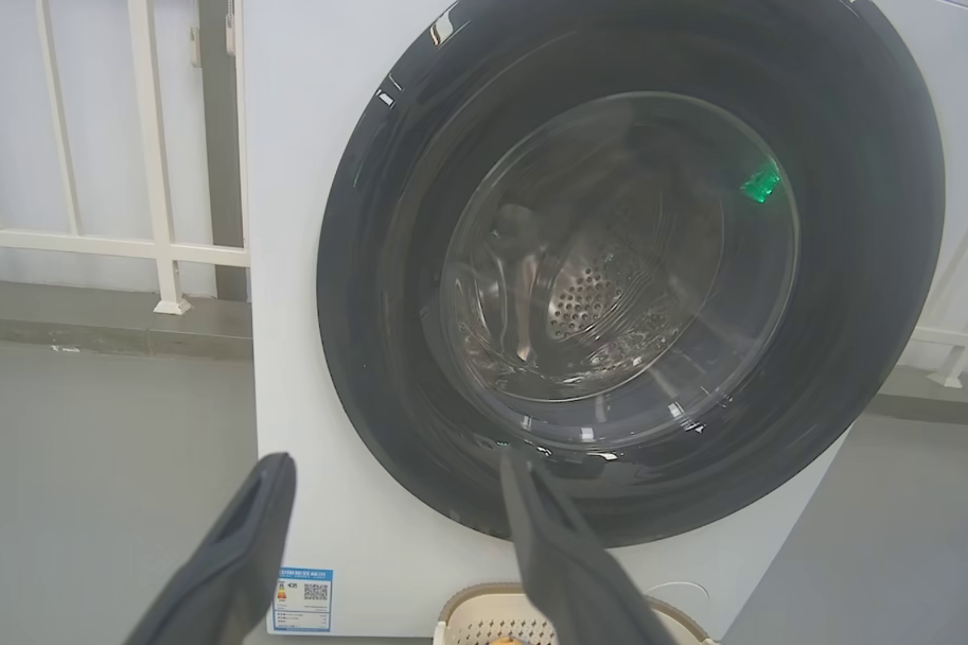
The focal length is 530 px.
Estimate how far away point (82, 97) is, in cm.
102.1
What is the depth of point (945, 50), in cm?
36.0
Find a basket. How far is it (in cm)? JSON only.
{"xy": [477, 626], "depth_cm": 56.2}
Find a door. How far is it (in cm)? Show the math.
Location: (859, 211)
Edge pixels: (317, 273), (932, 273)
Span in the image = 932 - 317 = 615 px
Physical span ≈ 46.3 cm
Distance = focal length × physical span / span in the image = 530 × 46.3 / 615 = 39.9 cm
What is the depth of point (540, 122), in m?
0.375
